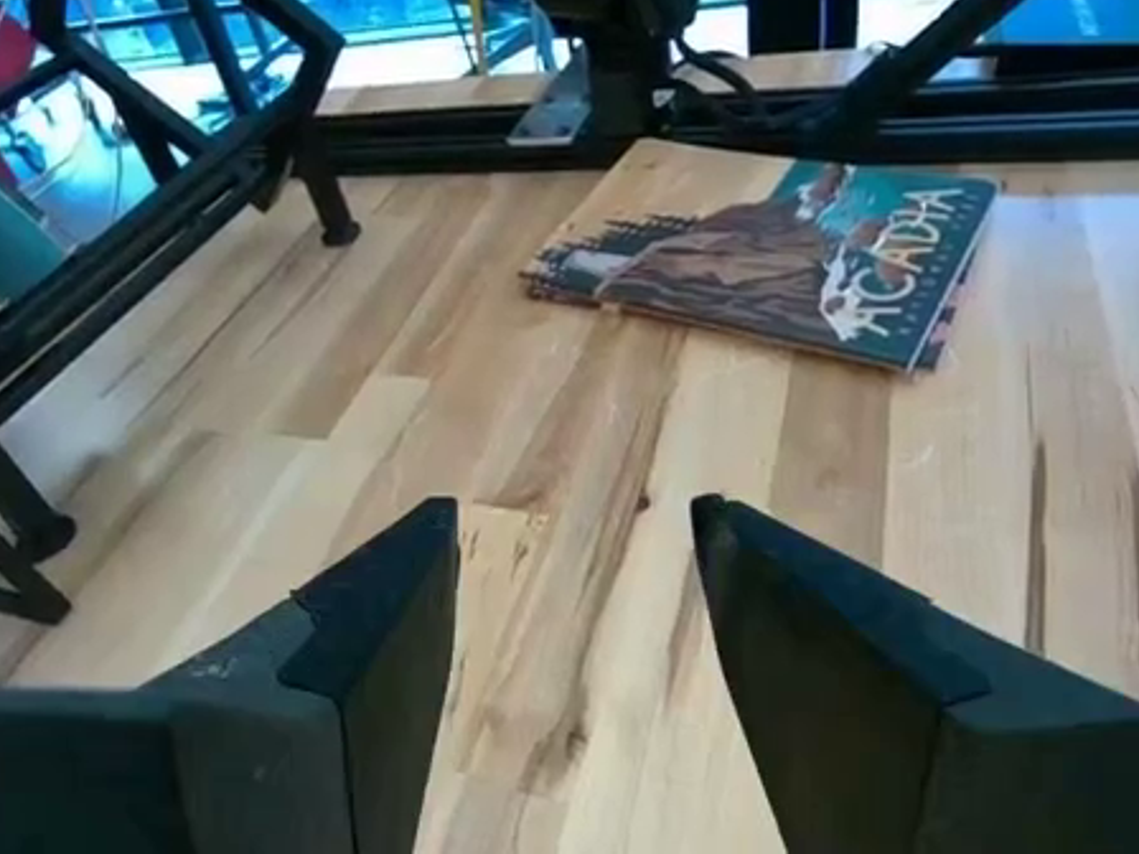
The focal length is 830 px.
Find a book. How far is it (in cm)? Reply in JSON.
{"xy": [807, 255], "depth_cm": 43.5}
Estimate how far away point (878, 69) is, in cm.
48.4
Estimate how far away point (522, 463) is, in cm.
37.9
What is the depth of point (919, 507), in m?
0.316
